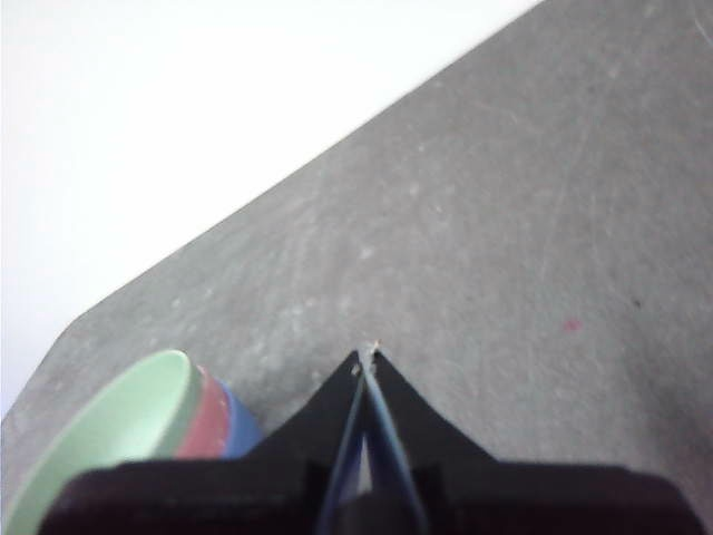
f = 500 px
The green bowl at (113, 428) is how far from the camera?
38.0 centimetres

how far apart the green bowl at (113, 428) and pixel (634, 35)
56.3 centimetres

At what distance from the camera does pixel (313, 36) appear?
71.2 centimetres

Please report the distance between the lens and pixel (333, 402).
9.8 centimetres

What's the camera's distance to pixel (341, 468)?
8.6 centimetres

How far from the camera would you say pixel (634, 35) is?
47.1 centimetres

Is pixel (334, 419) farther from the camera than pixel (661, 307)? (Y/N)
N

